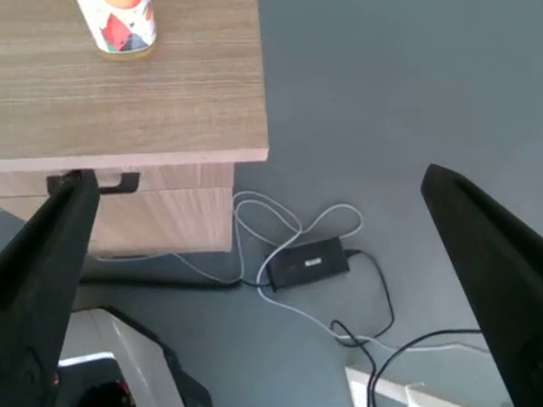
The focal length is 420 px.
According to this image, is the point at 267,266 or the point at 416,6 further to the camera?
the point at 416,6

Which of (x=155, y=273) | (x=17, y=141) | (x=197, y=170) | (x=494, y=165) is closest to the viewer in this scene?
(x=17, y=141)

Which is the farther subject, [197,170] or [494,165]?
[494,165]

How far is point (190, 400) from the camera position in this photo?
0.832m

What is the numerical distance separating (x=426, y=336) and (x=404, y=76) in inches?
30.55

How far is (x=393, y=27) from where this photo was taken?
139.8 centimetres

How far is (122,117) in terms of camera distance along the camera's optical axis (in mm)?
389

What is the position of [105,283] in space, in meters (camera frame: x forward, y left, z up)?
(1.029, 0.431, -0.206)

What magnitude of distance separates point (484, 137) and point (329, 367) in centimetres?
81.8

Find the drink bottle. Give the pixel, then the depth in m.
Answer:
(116, 6), 0.333 m

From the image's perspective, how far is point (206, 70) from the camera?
1.365ft

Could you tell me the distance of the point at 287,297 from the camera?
1084mm

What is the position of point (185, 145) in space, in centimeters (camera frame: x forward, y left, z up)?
(38.9, 8.3, 5.7)

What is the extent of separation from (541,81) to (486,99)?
0.647 ft

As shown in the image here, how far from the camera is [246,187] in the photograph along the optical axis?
45.96 inches

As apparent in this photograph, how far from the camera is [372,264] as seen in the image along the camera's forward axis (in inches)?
44.91

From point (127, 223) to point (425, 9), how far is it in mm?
1269

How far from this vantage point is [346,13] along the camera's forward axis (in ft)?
4.584
